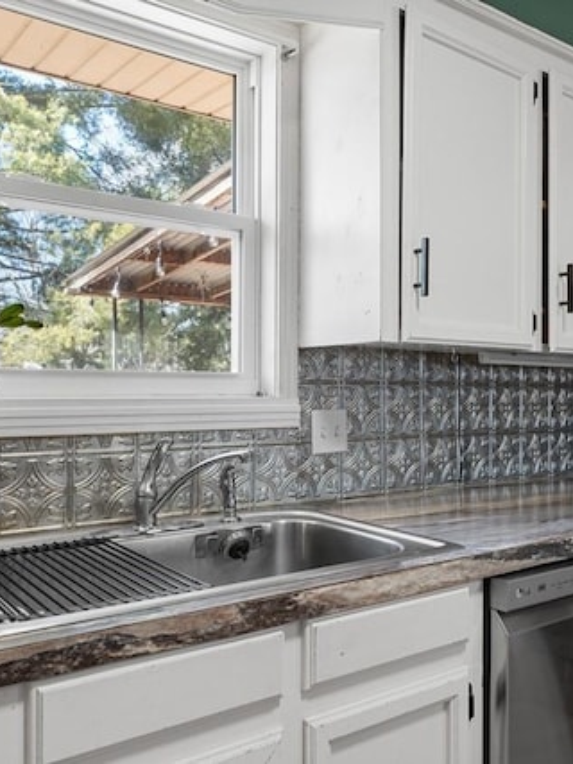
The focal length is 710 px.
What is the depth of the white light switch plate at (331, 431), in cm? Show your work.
Edge pixels: (329, 409), (329, 454)
Real span ≈ 12.8 cm
Apparent span = 454 − 409 = 45 px
Depth = focal length × real span ÷ apparent span = 710 × 12.8 ÷ 45 = 202.0 cm
